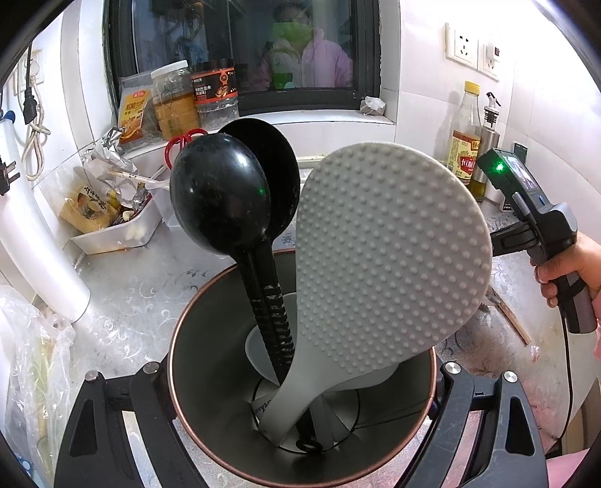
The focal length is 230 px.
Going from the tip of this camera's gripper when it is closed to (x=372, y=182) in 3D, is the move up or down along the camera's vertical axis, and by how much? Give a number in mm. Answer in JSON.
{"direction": "up", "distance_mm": 53}

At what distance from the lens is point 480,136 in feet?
0.969

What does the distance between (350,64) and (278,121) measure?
234 mm

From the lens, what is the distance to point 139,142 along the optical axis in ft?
1.113

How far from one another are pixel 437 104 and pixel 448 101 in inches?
1.22

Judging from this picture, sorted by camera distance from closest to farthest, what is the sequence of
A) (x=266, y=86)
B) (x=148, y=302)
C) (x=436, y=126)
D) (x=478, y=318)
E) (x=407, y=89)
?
1. (x=478, y=318)
2. (x=148, y=302)
3. (x=407, y=89)
4. (x=436, y=126)
5. (x=266, y=86)

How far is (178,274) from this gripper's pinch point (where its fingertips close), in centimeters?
21.5

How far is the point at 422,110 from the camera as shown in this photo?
332 mm

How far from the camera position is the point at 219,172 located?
2.39 inches

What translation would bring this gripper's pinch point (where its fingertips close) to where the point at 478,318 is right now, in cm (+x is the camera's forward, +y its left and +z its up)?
(7.3, -21.0, -3.6)

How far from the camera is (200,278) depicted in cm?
26.8

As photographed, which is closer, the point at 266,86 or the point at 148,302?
the point at 148,302

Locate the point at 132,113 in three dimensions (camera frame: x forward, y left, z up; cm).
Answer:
(30.8, 34.0, 29.4)

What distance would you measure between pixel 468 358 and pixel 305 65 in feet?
1.892

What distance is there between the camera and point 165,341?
8.13 inches

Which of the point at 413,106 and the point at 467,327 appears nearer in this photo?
the point at 467,327

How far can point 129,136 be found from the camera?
32.5cm

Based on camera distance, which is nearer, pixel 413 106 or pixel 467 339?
pixel 467 339

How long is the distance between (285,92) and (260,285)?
472mm

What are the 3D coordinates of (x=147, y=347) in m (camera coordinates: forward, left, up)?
(0.199, 0.167, -0.098)

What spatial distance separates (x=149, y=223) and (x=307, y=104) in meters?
0.385

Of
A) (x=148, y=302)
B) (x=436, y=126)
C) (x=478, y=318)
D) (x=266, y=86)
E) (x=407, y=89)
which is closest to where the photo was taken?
(x=478, y=318)

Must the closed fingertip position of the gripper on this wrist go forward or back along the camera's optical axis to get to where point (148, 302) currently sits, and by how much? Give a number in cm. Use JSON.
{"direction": "forward", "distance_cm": 11.2}

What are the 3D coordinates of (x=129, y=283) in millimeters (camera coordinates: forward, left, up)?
(265, 245, -37)

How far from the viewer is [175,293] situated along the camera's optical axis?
0.251m

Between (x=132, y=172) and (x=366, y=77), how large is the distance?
0.479m

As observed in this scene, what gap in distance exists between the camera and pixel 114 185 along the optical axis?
1.001 feet
